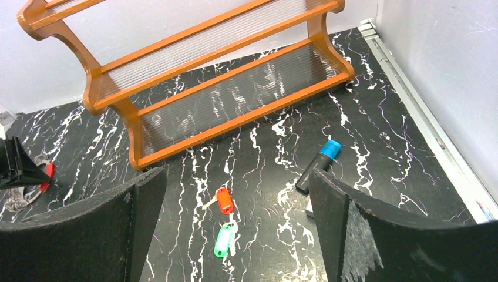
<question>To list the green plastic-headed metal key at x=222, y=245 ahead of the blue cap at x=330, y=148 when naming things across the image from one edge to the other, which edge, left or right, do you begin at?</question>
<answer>Left</answer>
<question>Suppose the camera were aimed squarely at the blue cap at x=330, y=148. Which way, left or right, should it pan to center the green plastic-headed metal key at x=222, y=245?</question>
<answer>Left</answer>
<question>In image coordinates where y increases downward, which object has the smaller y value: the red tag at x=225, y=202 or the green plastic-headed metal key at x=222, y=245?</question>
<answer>The red tag</answer>
